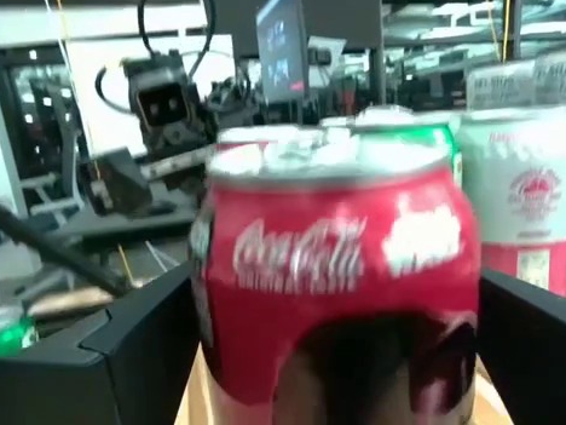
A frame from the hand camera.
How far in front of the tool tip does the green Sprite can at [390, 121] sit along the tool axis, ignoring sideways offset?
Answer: 9.6 centimetres
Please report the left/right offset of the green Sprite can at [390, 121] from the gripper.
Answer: right: 3.0 centimetres
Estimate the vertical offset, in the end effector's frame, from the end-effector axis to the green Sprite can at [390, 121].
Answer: up: 2.8 centimetres
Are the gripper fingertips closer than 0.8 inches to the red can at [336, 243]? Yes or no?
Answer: no
